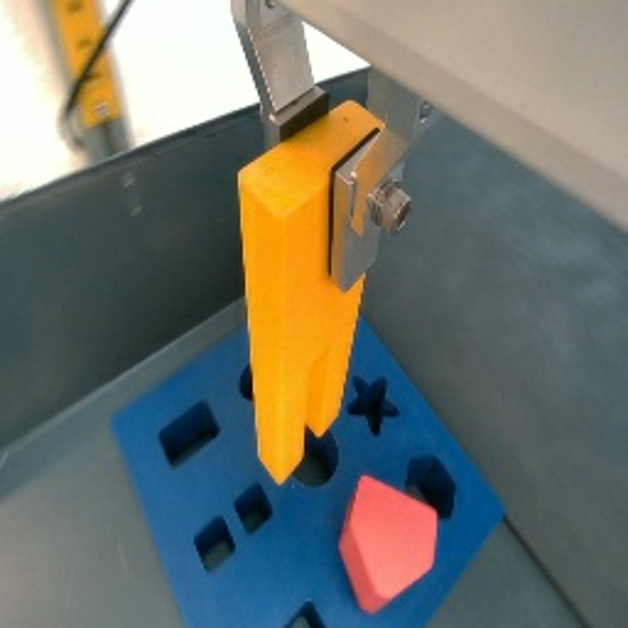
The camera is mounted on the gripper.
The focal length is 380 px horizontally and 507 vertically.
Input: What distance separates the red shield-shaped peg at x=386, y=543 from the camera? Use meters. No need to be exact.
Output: around 0.23 m
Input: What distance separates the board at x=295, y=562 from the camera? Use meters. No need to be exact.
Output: around 0.27 m
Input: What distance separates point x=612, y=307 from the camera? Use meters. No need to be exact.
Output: around 0.31 m
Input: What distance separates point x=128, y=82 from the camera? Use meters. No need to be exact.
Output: around 0.35 m
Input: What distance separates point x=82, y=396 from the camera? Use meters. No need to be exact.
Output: around 0.36 m
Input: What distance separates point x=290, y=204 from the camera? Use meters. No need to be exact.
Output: around 0.12 m
